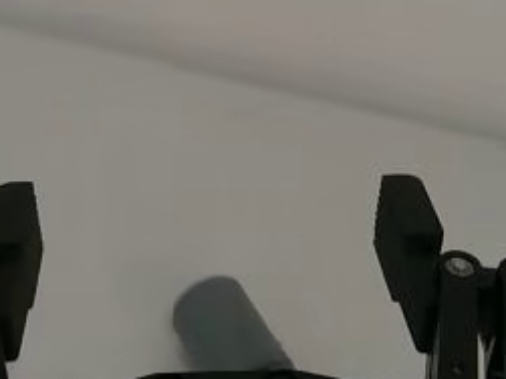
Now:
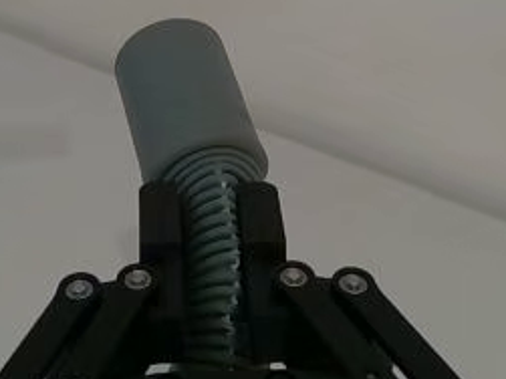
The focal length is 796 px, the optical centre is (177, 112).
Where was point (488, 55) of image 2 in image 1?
out of view
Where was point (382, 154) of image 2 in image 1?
[160, 42]
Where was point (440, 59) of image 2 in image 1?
out of view
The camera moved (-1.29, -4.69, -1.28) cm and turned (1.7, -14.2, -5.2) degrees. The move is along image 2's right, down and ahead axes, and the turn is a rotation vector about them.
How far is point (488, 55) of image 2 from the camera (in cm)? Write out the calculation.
Same point in image 1: out of view, so can't triangulate
Depth ≈ 39.0 cm
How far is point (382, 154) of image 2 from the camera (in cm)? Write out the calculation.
Same point in image 1: (160, 42)
Lens distortion: small
Without the rotation = (160, 42) rotated by (-1.7, 14.2, 5.2) degrees = (366, 72)
Shift in y = 72 - 154 = -82 px
Pixels from centre = 72 - 112 = -40 px
Depth = (focal length × move down - pixels from centre × move ahead) / shift = (796 × (-4.69) - (-40) × (-1.28)) / (-82) = (-3733.24 - 51.2) / (-82) = -3784.44 / (-82) = 46.2 cm
